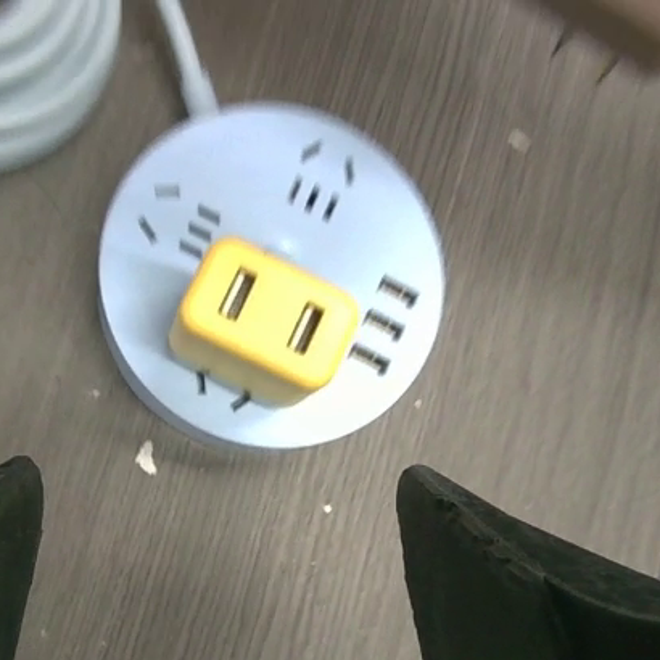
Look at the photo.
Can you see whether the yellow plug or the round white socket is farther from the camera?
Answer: round white socket
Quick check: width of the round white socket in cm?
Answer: 10.7
